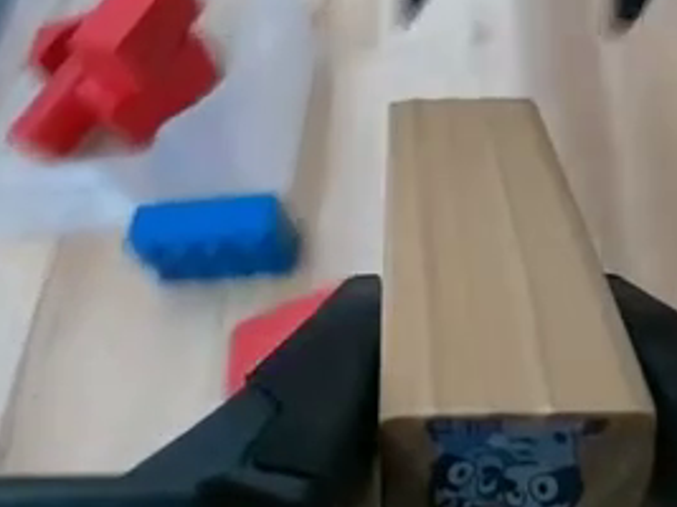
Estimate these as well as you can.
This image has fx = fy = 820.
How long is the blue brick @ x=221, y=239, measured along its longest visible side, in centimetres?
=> 6.9 centimetres.
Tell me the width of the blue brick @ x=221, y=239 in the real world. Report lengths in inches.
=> 1.4 inches.
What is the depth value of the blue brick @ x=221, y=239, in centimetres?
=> 33.1 centimetres.
